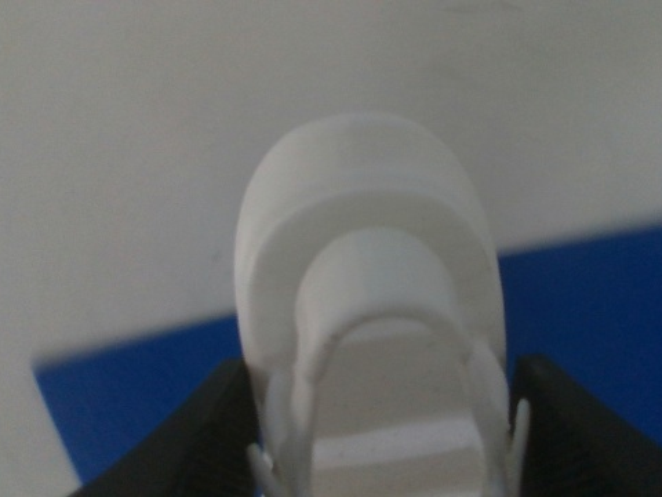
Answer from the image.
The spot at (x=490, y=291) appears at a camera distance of 15 centimetres.
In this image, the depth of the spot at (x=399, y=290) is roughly 14 centimetres.
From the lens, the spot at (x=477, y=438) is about 14 centimetres away.
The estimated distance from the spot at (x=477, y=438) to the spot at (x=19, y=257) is 11 centimetres.
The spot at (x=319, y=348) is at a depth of 14 centimetres.
